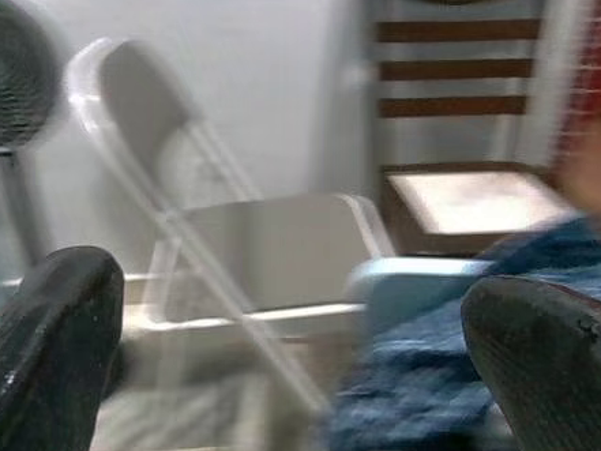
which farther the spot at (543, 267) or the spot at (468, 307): spot at (543, 267)
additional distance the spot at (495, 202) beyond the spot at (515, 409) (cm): 99.4
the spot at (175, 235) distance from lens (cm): 70.0
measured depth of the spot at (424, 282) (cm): 48.7
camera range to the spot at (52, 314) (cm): 7.1
